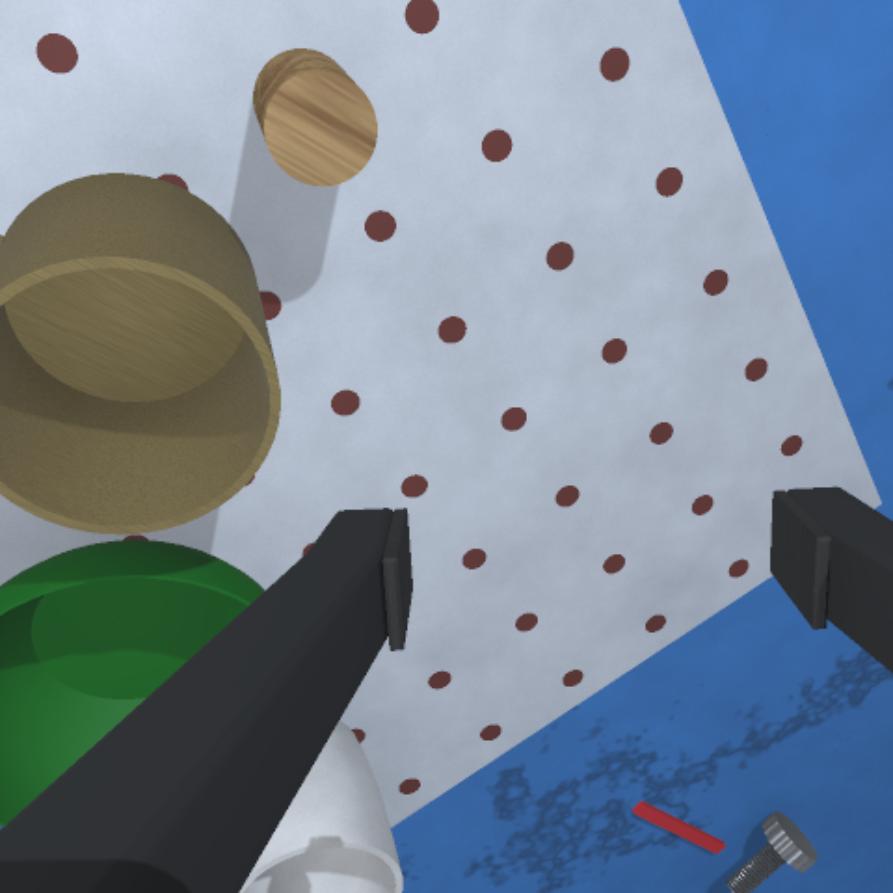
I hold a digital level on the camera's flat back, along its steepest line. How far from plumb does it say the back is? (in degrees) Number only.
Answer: 57
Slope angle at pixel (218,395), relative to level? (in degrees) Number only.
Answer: 90
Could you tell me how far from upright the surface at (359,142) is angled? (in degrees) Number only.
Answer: 90
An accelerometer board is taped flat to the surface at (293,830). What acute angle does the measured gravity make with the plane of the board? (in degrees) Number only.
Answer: 0
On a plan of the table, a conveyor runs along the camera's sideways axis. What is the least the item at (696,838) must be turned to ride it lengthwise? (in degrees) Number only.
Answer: 43
